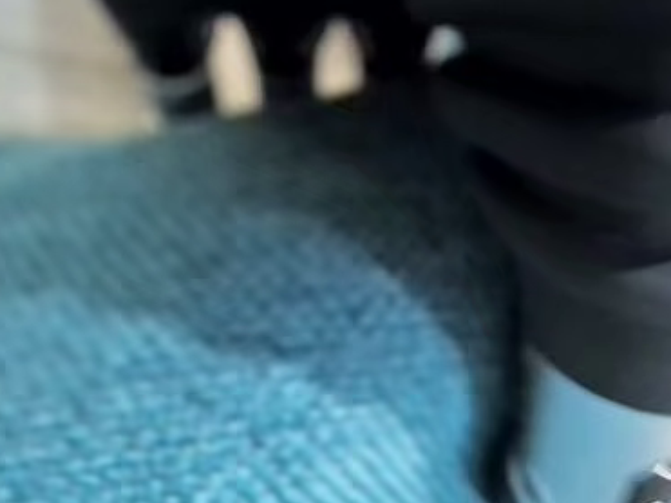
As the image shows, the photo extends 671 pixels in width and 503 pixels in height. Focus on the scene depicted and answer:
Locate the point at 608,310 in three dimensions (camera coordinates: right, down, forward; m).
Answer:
(0.034, 0.007, 0.069)

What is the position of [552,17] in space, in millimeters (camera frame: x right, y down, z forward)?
(22, -23, 57)

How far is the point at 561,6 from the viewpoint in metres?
0.056

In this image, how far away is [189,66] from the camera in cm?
11.7

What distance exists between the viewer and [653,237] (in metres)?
0.062

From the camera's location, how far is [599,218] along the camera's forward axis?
0.214 ft

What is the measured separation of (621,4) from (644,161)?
1.5 cm

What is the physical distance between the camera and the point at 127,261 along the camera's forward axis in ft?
0.288

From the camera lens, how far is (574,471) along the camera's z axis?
79 mm

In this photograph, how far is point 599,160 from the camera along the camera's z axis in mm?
59

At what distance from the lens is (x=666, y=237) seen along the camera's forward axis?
0.062 metres

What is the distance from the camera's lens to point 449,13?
67mm

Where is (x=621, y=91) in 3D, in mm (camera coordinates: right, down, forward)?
(29, -16, 57)
